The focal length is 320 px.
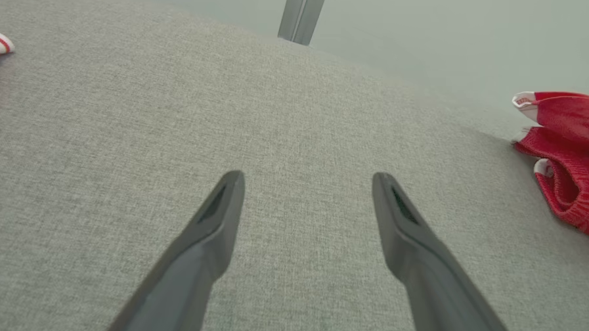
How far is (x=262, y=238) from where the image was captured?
0.175 meters

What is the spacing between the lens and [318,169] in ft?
0.733

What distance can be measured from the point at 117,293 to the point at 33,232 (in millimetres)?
49

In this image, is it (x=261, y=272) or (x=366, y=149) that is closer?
(x=261, y=272)

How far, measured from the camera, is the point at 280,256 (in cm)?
17.2

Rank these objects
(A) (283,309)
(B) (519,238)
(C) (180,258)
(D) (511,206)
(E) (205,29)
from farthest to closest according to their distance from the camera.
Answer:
1. (E) (205,29)
2. (D) (511,206)
3. (B) (519,238)
4. (A) (283,309)
5. (C) (180,258)

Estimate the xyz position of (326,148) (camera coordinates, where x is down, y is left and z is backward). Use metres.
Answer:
(-0.013, -0.024, -0.243)

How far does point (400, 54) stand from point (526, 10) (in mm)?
284

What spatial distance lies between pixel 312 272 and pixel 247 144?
97 millimetres

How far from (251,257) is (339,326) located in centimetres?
5.6

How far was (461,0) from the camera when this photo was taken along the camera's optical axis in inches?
26.28

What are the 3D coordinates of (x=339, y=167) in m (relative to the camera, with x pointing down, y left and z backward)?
(0.001, -0.033, -0.232)

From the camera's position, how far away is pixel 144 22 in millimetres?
308

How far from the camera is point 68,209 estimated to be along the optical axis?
15.6 cm

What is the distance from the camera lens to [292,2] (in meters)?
0.666

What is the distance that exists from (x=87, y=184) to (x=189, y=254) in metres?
0.127

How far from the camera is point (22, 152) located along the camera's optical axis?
6.64 inches

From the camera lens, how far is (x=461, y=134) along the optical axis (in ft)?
1.083

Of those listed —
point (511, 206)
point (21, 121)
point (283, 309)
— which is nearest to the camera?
point (283, 309)

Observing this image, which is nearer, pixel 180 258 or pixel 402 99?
pixel 180 258

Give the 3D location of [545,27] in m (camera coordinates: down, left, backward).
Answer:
(-0.319, -0.583, -0.713)

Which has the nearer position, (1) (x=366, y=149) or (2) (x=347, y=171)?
(2) (x=347, y=171)

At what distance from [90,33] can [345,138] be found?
0.230 meters
